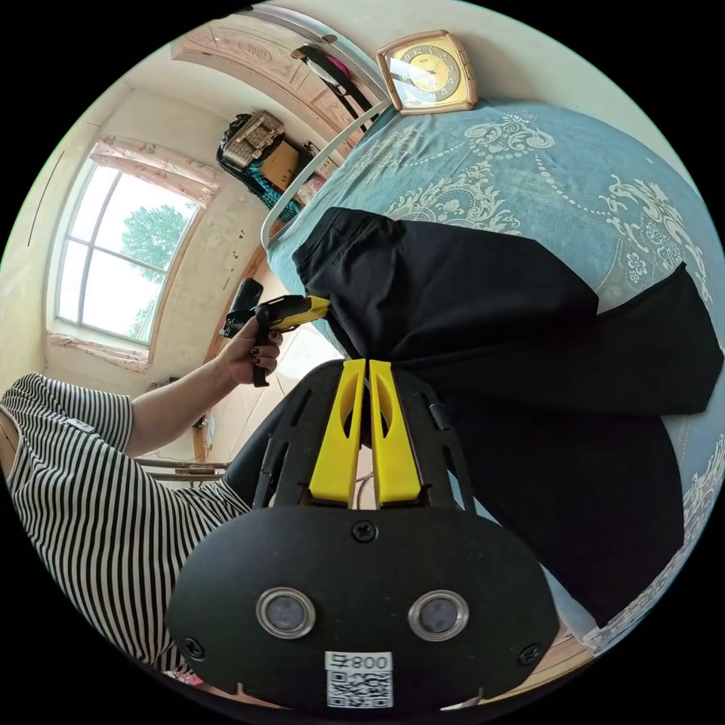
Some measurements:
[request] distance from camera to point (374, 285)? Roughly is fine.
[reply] 32 centimetres
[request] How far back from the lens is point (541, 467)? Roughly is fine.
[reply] 16 centimetres
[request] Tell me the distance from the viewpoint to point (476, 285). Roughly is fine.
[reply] 23 centimetres
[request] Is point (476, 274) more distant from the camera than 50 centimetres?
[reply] nope
